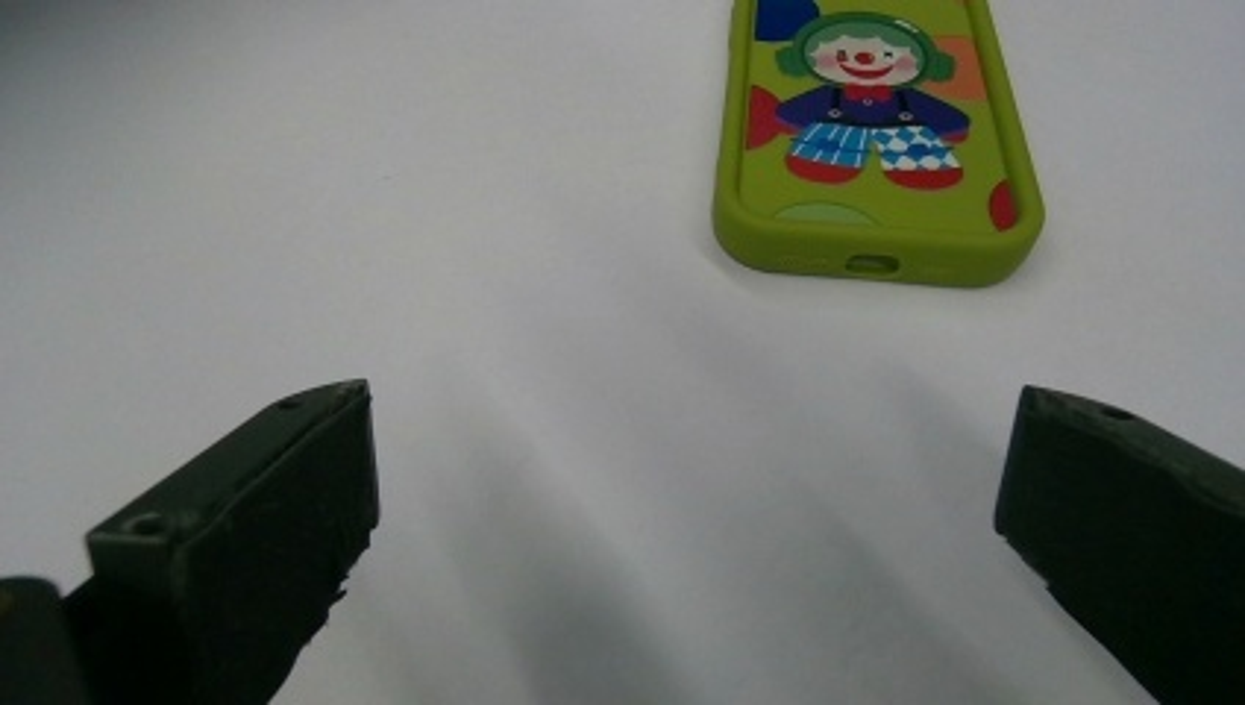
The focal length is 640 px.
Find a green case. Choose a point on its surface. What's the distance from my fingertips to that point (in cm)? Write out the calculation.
Where the fingertips would meet: pixel (672, 389), depth ≈ 11.2 cm
Green case: pixel (879, 183), depth ≈ 15.4 cm
Ahead = object depth - fingertip depth = 15.4 - 11.2 = 4.2 cm
Right of the fingertips ≈ 5.4 cm
Down from the fingertips ≈ -4.7 cm
Total distance = √(ahead² + right² + down²) = √(4.2² + 5.4² + (-4.7)²) = 8.3 cm
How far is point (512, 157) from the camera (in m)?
0.19
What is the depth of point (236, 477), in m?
0.06
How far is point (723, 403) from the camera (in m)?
0.14
